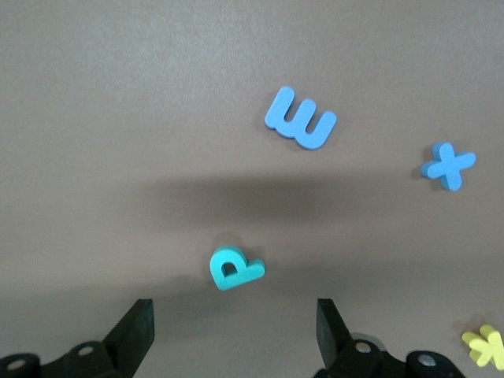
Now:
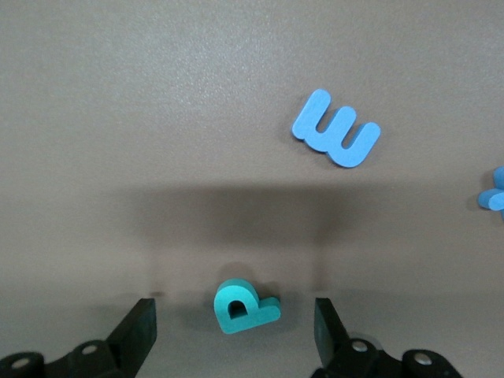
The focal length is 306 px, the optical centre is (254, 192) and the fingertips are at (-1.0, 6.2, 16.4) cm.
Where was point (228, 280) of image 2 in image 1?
[221, 246]
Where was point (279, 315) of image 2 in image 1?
[264, 272]
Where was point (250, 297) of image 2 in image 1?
[239, 258]
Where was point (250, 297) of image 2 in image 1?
[239, 259]
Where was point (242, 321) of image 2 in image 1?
[233, 279]
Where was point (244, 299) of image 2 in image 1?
[234, 261]
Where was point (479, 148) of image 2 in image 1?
[419, 128]
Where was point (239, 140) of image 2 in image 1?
[223, 131]
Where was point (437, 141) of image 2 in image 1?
[384, 124]
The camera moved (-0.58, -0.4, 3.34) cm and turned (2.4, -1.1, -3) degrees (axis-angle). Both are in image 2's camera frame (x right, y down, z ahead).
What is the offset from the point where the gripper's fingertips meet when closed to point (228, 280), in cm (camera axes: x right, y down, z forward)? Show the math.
In image 1: (221, 246)
Lens distortion: small
Without the rotation = (221, 246) rotated by (-2.4, 1.1, 3) degrees = (224, 258)
Shift in y = 258 − 280 = -22 px
Pixels from centre = 258 − 192 = 66 px
Depth = (focal length × move down − pixels from centre × move ahead) ÷ shift = (306 × (-0.4) − 66 × 3.34) ÷ (-22) = (-122.4 − 220.44) ÷ (-22) = -342.84 ÷ (-22) = 15.6 cm
Right of the camera = (x − centre x) × depth ÷ focal length = (228 − 254) × 15.6 ÷ 306 = -1.3 cm
Down from the camera = (y − centre y) × depth ÷ focal length = (280 − 192) × 15.6 ÷ 306 = 4.5 cm
From the fingertips = (right, down, depth) − fingertips = (-1.3, 4.5, 15.6) − (-1.0, 6.2, 16.4) = (-0.3, -1.7, -0.8) cm
Would closing now pinch that exact spot? no
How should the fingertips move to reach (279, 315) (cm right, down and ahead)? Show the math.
In image 1: (264, 272)
Lens distortion: small
Without the rotation = (264, 272) rotated by (-2.4, 1.1, 3) degrees = (265, 286)
Shift in y = 286 − 315 = -29 px
Pixels from centre = 286 − 192 = 94 px
Depth = (focal length × move down − pixels from centre × move ahead) ÷ shift = (306 × (-0.4) − 94 × 3.34) ÷ (-29) = (-122.4 − 313.96) ÷ (-29) = -436.36 ÷ (-29) = 15.0 cm
Right of the camera = (x − centre x) × depth ÷ focal length = (279 − 254) × 15.0 ÷ 306 = 1.2 cm
Down from the camera = (y − centre y) × depth ÷ focal length = (315 − 192) × 15.0 ÷ 306 = 6.0 cm
From the fingertips = (right, down, depth) − fingertips = (1.2, 6.0, 15.0) − (-1.0, 6.2, 16.4) = (2.2, -0.2, -1.4) cm
Would closing now pinch that exact spot? maybe
